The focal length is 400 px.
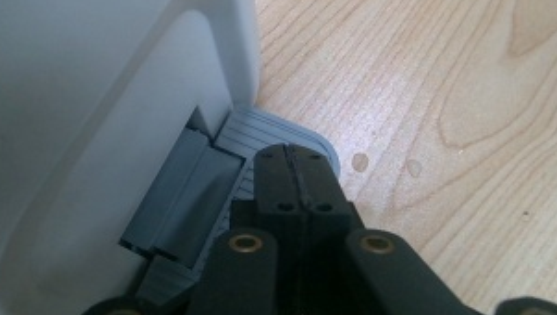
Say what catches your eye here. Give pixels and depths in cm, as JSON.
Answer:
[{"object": "grey pedal", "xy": [274, 134], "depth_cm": 12.5}]

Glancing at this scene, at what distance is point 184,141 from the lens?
107mm

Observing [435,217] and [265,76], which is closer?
[435,217]

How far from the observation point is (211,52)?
10.1 cm

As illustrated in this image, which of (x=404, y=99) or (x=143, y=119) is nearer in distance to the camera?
(x=143, y=119)

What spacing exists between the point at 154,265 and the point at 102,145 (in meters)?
0.032

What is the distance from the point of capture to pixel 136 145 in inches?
3.26

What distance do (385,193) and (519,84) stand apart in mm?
60

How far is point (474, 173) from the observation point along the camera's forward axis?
0.416 ft

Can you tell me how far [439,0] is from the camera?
0.155m

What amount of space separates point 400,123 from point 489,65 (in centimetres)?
3.8

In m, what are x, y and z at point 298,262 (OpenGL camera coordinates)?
(0.004, -0.020, -0.078)

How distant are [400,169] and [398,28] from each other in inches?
2.19

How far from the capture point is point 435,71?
0.466 ft

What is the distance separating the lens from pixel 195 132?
0.109m

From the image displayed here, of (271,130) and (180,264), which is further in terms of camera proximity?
(271,130)

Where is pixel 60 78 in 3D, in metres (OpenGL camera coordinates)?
(-0.026, 0.009, -0.046)

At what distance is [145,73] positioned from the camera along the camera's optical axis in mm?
76
